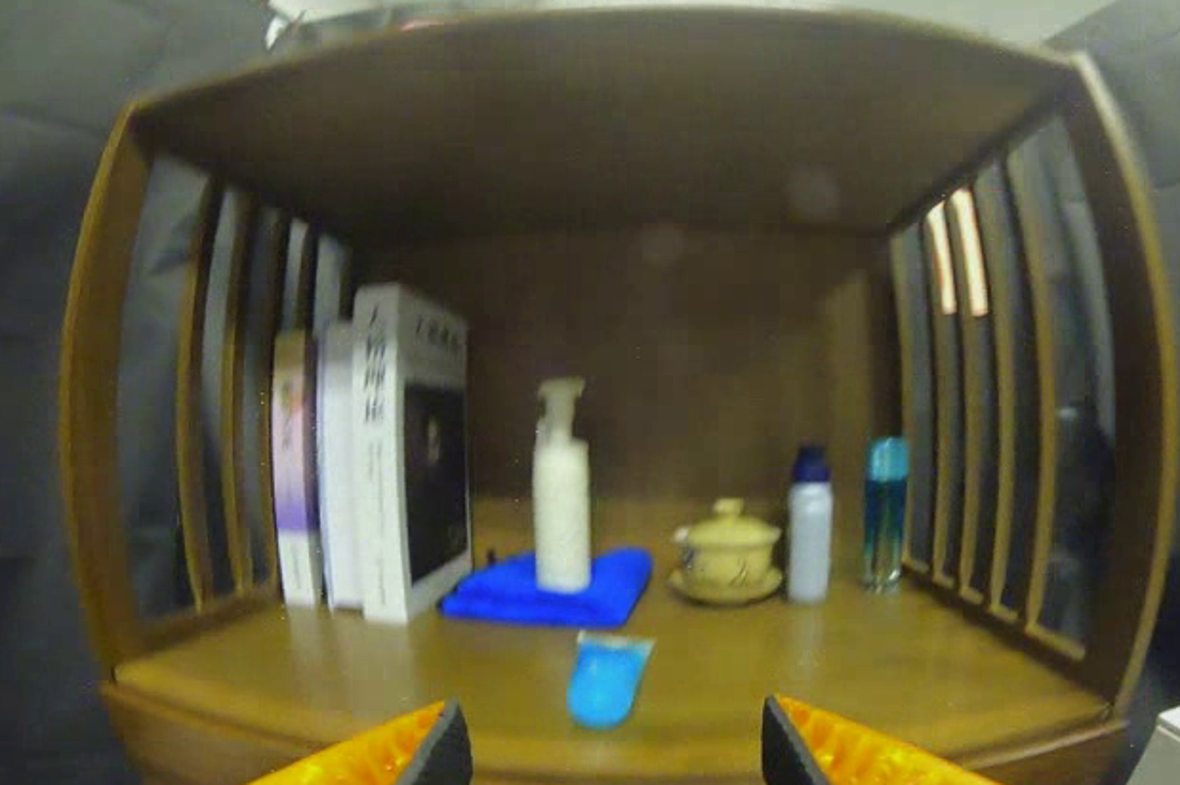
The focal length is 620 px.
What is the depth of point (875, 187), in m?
0.414
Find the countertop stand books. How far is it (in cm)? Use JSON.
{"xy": [378, 450], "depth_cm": 40.5}
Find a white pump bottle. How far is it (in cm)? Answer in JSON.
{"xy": [561, 488], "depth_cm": 46.8}
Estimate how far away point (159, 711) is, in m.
0.235
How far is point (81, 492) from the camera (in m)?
0.240
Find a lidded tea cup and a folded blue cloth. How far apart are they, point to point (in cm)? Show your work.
Lidded tea cup: at (729, 551), depth ≈ 44.4 cm
Folded blue cloth: at (546, 589), depth ≈ 43.4 cm
Difference across the image ≈ 13.5 cm
Depth difference = 44.4 - 43.4 = 1.0 cm
Straight-line distance = √(difference across the image² + depth difference²) = √(13.5² + 1.0²) = 13.5 cm
